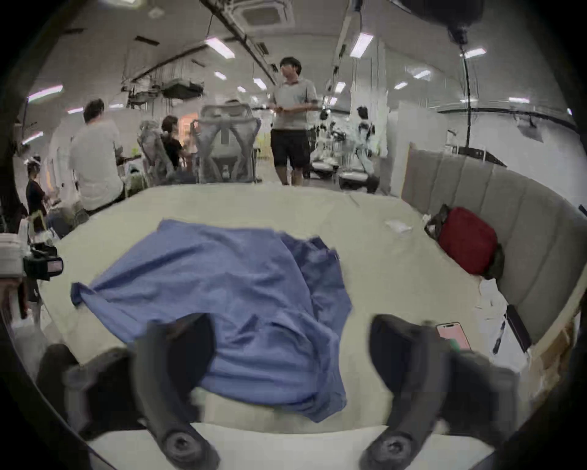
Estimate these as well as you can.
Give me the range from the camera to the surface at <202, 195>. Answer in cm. ~86 centimeters
